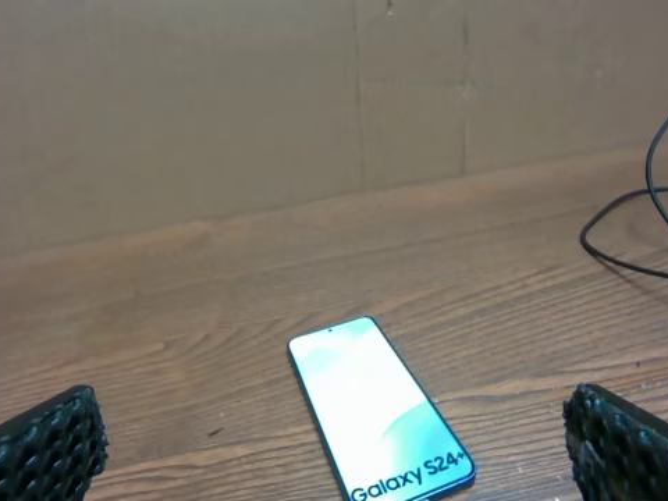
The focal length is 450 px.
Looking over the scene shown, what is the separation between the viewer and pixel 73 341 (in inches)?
15.75

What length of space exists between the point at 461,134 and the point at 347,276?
306mm

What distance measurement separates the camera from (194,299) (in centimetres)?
44.0

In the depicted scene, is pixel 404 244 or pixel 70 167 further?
pixel 70 167

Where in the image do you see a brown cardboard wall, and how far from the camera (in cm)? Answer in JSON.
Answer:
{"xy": [290, 113], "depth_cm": 57.1}

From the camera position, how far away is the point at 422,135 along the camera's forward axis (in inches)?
24.44

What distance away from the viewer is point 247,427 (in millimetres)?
301

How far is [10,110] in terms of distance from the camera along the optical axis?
19.80 inches

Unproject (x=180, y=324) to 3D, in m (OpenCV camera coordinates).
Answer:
(-0.140, 0.068, 0.408)

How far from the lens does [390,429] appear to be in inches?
11.02

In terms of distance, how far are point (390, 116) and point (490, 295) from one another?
300mm

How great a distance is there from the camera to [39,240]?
1.882ft

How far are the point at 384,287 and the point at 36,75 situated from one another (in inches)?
17.75

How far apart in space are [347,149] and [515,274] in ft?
0.931

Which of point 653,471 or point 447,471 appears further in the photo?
point 447,471

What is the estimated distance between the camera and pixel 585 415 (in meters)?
0.093

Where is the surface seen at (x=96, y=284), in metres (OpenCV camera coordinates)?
(-0.260, 0.037, 0.486)

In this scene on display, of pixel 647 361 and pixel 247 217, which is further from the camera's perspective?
pixel 247 217
